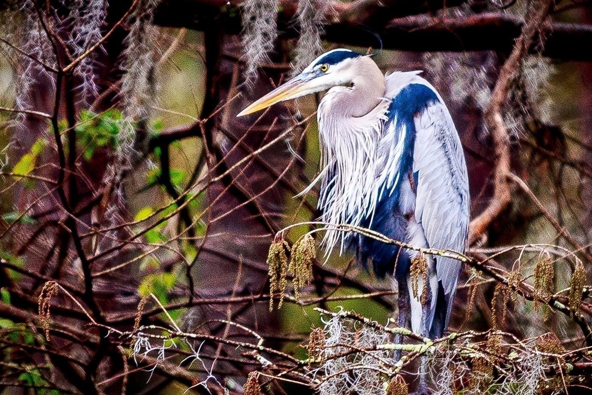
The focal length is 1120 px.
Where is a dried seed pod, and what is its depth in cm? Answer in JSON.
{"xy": [277, 269], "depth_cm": 183.4}
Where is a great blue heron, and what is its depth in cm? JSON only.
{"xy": [389, 171], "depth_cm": 218.5}
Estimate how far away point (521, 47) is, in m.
2.60
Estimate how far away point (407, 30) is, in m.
2.62
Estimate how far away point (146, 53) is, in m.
2.40
